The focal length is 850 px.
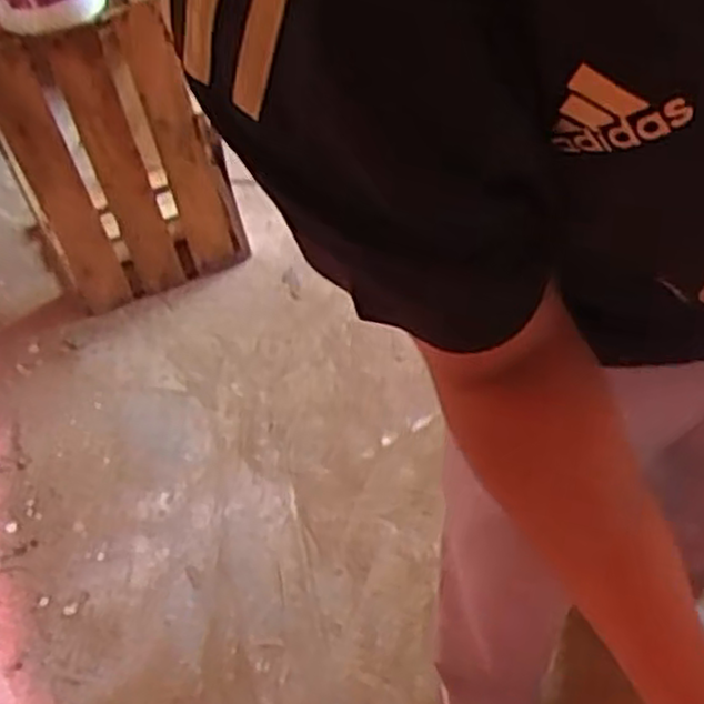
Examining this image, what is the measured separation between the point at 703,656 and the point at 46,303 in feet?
5.415

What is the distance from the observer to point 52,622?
1.331 metres

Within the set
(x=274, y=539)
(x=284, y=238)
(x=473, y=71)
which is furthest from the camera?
(x=284, y=238)

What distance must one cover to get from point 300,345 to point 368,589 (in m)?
0.544

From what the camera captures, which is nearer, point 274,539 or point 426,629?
point 426,629

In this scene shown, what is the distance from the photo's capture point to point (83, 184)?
1.657m

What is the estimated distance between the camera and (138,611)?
1333 millimetres

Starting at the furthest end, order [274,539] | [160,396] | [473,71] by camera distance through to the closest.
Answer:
[160,396], [274,539], [473,71]

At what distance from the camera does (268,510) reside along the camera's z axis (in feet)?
4.764

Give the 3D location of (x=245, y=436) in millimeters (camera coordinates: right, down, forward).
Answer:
(-190, 155, 1554)

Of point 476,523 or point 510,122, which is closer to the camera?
point 510,122

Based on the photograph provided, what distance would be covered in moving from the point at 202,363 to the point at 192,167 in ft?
1.208

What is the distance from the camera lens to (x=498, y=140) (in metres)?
0.732

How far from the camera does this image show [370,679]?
1234mm

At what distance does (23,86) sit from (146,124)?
20.6 cm

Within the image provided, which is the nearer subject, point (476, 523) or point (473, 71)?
point (473, 71)

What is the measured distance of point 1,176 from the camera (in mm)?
2131

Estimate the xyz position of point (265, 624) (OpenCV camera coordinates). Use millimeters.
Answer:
(-134, 424, 1307)

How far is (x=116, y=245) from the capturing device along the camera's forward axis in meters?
1.778

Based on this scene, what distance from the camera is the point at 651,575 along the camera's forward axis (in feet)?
1.430

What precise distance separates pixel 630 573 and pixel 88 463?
126.9 cm

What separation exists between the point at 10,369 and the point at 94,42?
625mm

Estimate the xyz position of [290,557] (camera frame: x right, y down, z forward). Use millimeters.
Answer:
(-101, 338, 1385)
